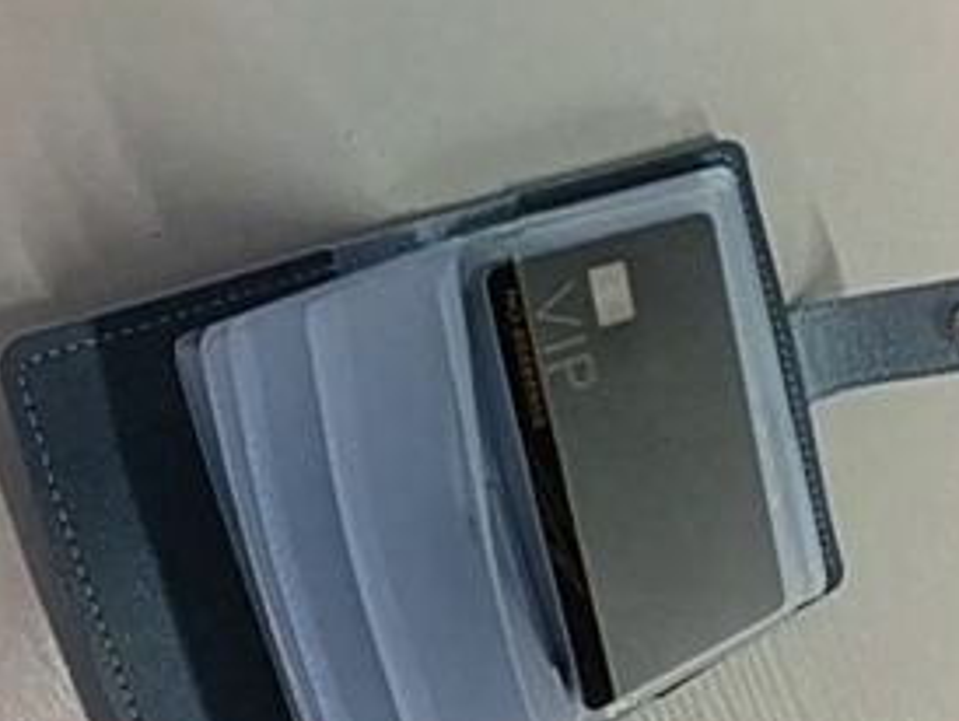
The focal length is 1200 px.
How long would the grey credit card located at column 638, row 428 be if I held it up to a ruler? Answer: approximately 0.086 m
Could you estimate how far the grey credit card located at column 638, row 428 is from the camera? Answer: approximately 0.226 m
